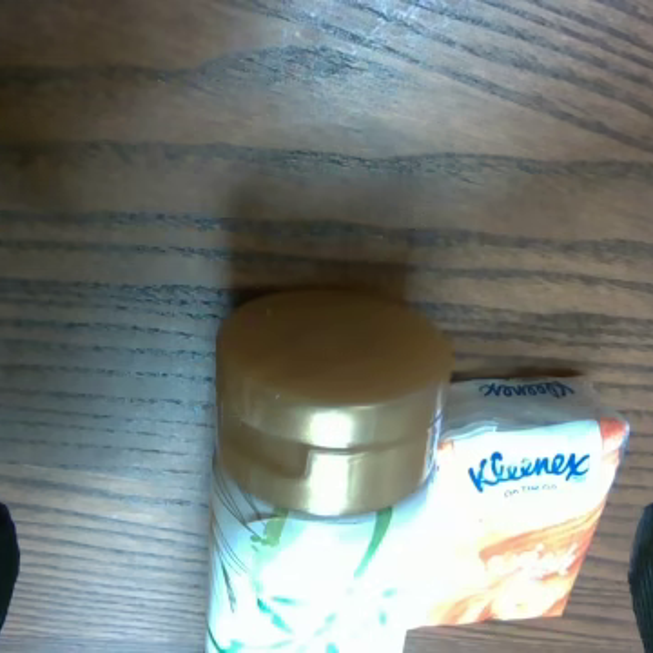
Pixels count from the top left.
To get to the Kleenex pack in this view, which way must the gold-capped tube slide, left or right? Right.
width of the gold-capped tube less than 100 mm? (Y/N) Y.
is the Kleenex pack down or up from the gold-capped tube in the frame Down.
